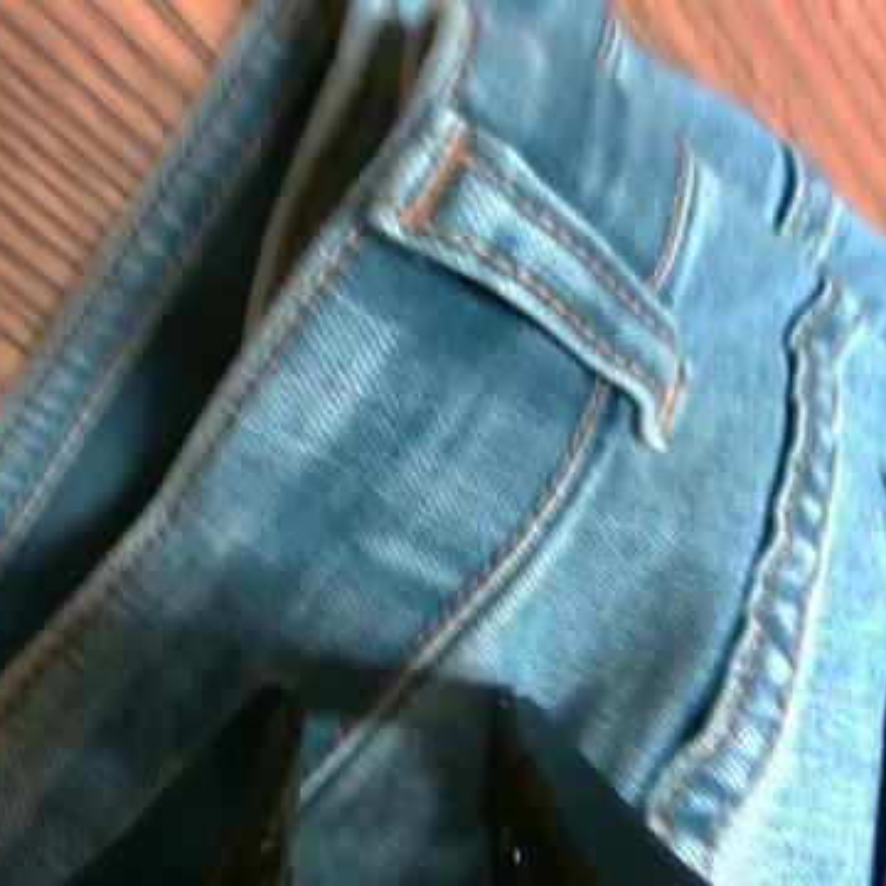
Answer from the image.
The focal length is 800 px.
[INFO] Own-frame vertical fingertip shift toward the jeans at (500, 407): up
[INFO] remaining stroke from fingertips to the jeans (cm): 1.8
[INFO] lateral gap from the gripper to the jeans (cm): 1.3 right
